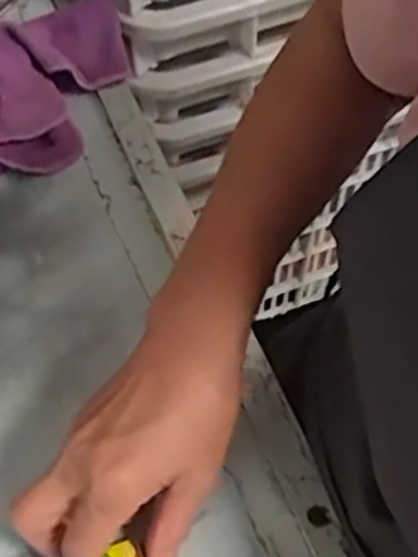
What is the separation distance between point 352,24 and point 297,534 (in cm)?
26.2

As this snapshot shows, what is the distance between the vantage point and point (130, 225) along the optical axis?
1.688 feet

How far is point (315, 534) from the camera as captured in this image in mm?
395

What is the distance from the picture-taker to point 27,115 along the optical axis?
55.4cm

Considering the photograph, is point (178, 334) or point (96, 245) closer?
point (178, 334)

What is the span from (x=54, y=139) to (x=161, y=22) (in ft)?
0.500

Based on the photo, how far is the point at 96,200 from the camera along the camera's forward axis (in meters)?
0.527

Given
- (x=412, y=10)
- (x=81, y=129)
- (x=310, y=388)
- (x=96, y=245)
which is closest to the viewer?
(x=412, y=10)

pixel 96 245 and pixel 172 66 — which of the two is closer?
pixel 96 245

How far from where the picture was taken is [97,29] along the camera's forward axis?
1.930 ft

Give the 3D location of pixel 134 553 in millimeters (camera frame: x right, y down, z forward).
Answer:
(-38, 141, 381)

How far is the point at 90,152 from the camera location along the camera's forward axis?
0.551 meters

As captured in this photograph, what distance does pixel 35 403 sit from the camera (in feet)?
1.458

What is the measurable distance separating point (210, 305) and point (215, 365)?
28mm

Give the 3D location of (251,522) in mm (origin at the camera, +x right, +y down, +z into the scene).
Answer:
(23, 130, 399)

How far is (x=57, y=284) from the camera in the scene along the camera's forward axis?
487mm

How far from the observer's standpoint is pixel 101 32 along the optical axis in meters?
0.589

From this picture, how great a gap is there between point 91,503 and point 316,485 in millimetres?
137

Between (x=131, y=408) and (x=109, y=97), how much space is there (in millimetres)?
307

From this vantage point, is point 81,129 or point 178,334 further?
point 81,129

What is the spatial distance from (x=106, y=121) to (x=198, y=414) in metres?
0.292

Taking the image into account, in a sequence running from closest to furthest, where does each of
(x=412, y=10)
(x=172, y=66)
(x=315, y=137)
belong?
(x=412, y=10) → (x=315, y=137) → (x=172, y=66)

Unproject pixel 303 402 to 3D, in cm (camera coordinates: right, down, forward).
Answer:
(5.6, 7.4, 44.8)
